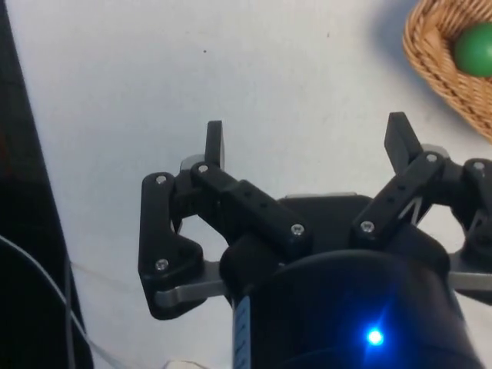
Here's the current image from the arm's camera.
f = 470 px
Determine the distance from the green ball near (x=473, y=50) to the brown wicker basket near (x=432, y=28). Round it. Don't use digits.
Four centimetres

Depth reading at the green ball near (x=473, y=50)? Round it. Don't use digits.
Thirty-seven centimetres

